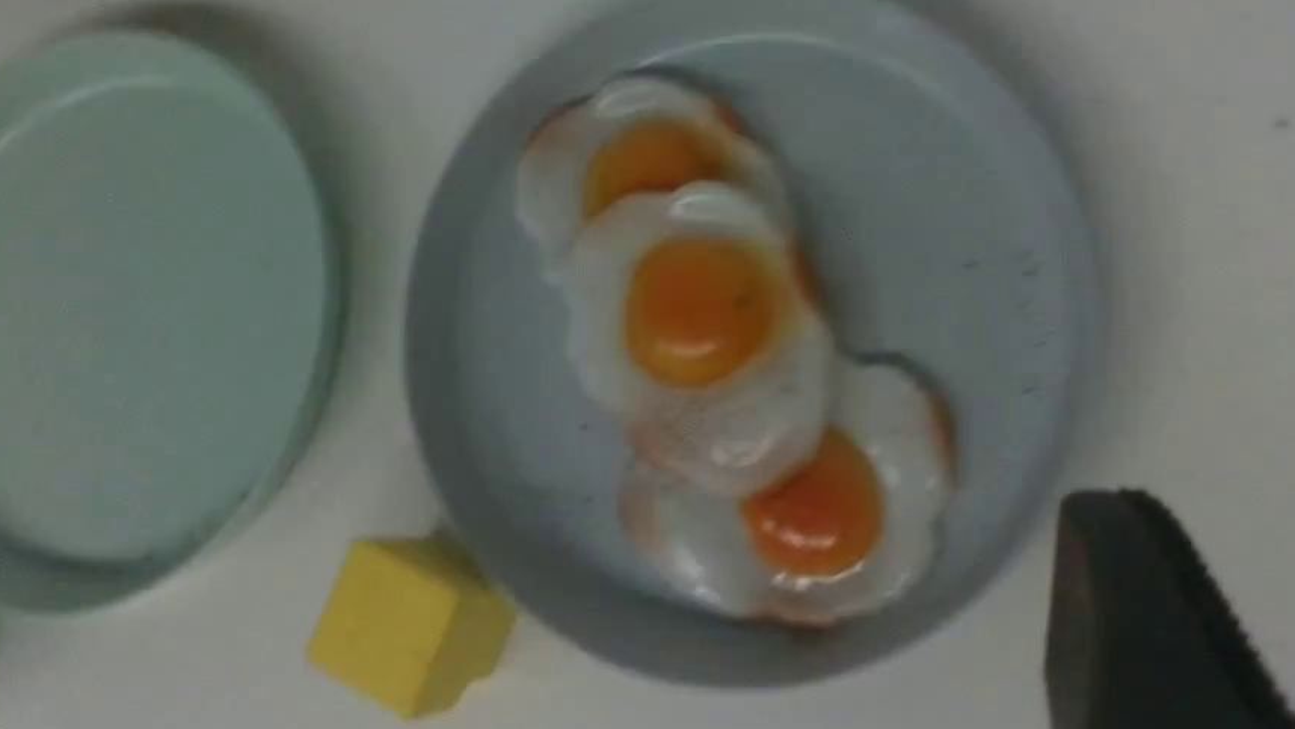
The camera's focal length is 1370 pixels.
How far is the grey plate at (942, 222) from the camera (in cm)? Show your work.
Physical size ≈ 18.3 cm
Edge pixels: (426, 223), (1062, 435)
Size in the image = √((1062 − 426)² + (435 − 223)²) = 670 px
Distance from the camera = focal length × physical size ÷ size in the image = 1370 × 18.3 ÷ 670 = 37.4 cm
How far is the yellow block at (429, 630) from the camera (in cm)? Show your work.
Physical size ≈ 4.7 cm
Edge pixels: (337, 580), (494, 665)
Size in the image = √((494 − 337)² + (665 − 580)²) = 179 px
Distance from the camera = focal length × physical size ÷ size in the image = 1370 × 4.7 ÷ 179 = 36.0 cm
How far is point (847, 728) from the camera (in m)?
0.333
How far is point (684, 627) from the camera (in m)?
0.347
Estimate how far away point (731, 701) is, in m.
0.345
